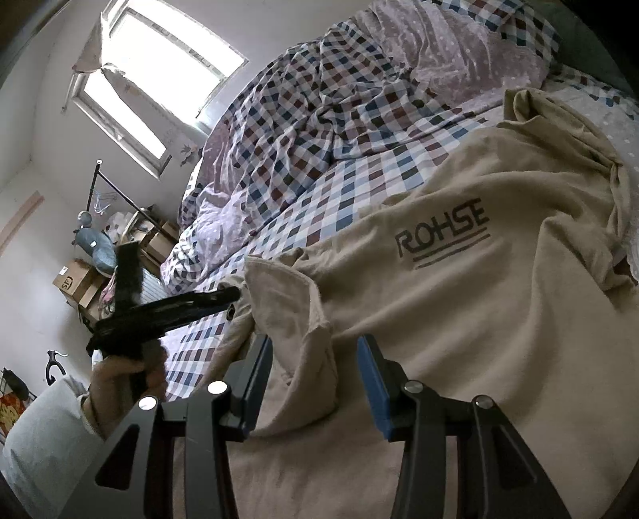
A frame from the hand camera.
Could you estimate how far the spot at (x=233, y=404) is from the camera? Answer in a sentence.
Measured from the camera, the spot at (x=233, y=404) is 7.1 cm away.

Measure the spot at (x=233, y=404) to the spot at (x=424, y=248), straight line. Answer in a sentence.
The straight-line distance between the spot at (x=233, y=404) and the spot at (x=424, y=248) is 17.2 cm.

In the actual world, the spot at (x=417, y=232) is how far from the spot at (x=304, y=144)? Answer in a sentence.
The actual distance between the spot at (x=417, y=232) and the spot at (x=304, y=144) is close to 43.2 cm.

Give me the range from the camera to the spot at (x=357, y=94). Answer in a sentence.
The z-distance from the camera to the spot at (x=357, y=94) is 42.7 cm.

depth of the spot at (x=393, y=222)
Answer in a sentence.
In this image, the depth of the spot at (x=393, y=222) is roughly 19.9 cm.

